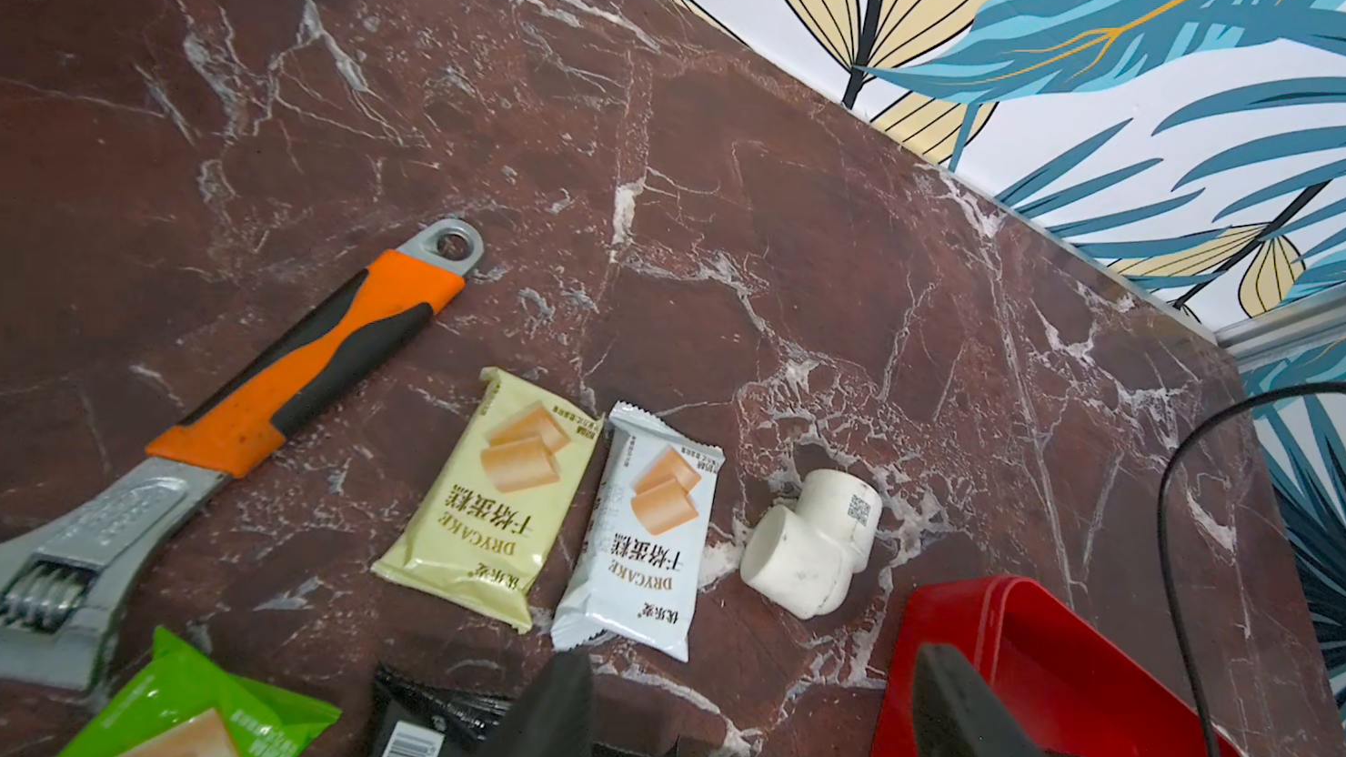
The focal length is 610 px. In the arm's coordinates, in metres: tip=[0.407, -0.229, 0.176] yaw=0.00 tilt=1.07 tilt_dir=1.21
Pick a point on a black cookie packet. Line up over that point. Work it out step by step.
Black cookie packet: at (428, 724)
Where the gripper would land: (502, 673)
Gap right in the picture ≈ -0.023 m
Gap up in the picture ≈ -0.013 m
Picture right, in the arm's axes = (cos(yaw), sin(yaw)) = (cos(0.00), sin(0.00)) = (1.000, 0.000)
Picture up, in the arm's axes = (-sin(yaw), cos(yaw)) = (0.000, 1.000)
Move = gap right × picture right + gap up × picture up = -0.023 × (1.000, 0.000) + (-0.013) × (0.000, 1.000) = (-0.023, -0.013) m
Goal = tip + move = (0.407, -0.229) + (-0.023, -0.013) = (0.384, -0.242) m
Length of the move = √((-0.023)² + (-0.013)²) = 0.026 m
Lined up to begin with (within 0.02 m)? 0.026 ≥ 0.02, so no
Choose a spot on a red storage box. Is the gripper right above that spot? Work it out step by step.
Red storage box: at (1089, 705)
Where the gripper would land: (502, 673)
Gap right in the picture ≈ 0.318 m
Gap up in the picture ≈ -0.015 m
Picture right, in the arm's axes = (cos(yaw), sin(yaw)) = (cos(0.00), sin(0.00)) = (1.000, 0.000)
Picture up, in the arm's axes = (-sin(yaw), cos(yaw)) = (0.000, 1.000)
Move = gap right × picture right + gap up × picture up = 0.318 × (1.000, 0.000) + (-0.015) × (0.000, 1.000) = (0.318, -0.015) m
Goal = tip + move = (0.407, -0.229) + (0.318, -0.015) = (0.725, -0.244) m
Length of the move = √(0.318² + (-0.015)²) = 0.318 m
Lined up (within 0.02 m)? 0.318 ≥ 0.02, so no
